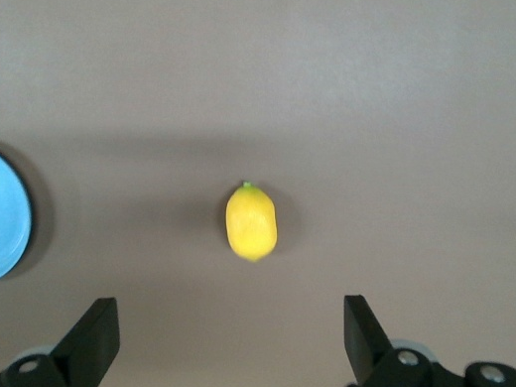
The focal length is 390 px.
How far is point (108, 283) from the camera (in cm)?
51.0
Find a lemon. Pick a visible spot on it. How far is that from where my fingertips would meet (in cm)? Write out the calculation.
Where the fingertips would meet: pixel (232, 301), depth ≈ 16.4 cm
Lemon: pixel (251, 226), depth ≈ 42.7 cm
Forward = object depth - fingertip depth = 42.7 - 16.4 = 26.3 cm
Right of the fingertips ≈ 0.4 cm
Down from the fingertips ≈ 1.3 cm
Total distance = sqrt(forward^2 + right^2 + down^2) = sqrt(26.3^2 + 0.4^2 + 1.3^2) = 26.3 cm
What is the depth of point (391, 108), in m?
0.46
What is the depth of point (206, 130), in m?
0.47
